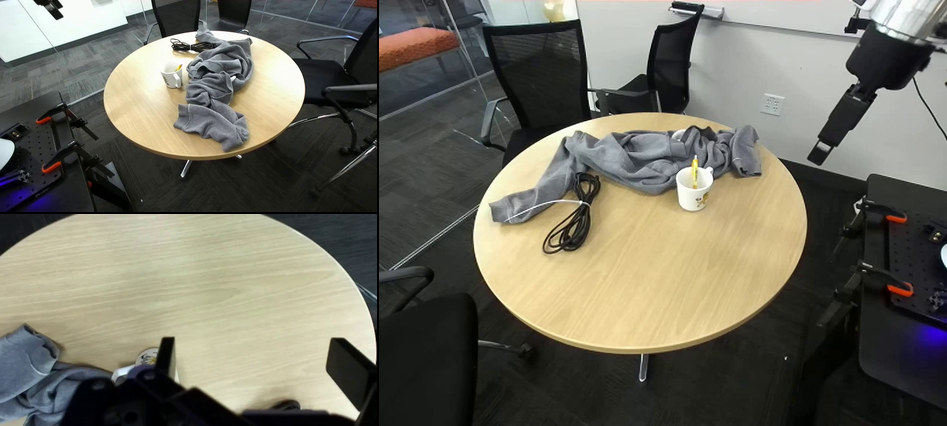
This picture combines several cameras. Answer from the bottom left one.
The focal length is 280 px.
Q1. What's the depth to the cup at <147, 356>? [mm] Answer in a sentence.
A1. The scene depth at the cup at <147, 356> is 520 millimeters.

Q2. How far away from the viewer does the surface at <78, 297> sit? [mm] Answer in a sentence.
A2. The camera is separated from the surface at <78, 297> by 490 millimeters.

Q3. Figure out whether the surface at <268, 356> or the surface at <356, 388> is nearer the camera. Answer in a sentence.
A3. Out of the surface at <356, 388> and the surface at <268, 356>, closest to the camera is the surface at <356, 388>.

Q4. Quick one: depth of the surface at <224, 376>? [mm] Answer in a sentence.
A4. The camera is separated from the surface at <224, 376> by 601 millimeters.

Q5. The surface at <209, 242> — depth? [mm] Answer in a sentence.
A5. The distance between the lens and the surface at <209, 242> is 457 millimeters.

